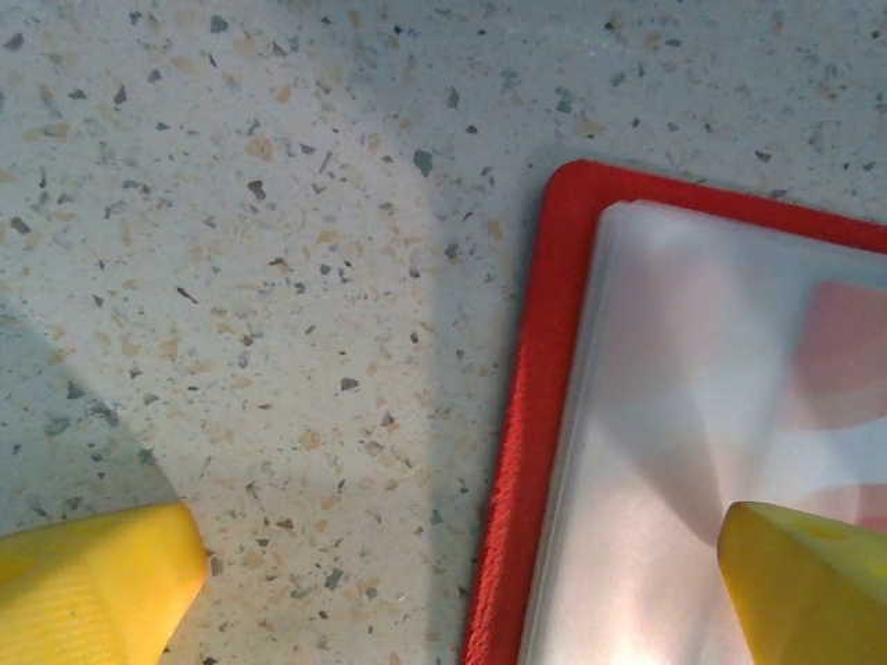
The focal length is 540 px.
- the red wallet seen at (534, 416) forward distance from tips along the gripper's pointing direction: 1.2 cm
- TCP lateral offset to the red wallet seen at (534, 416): right: 1.5 cm
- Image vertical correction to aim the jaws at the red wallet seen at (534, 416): up
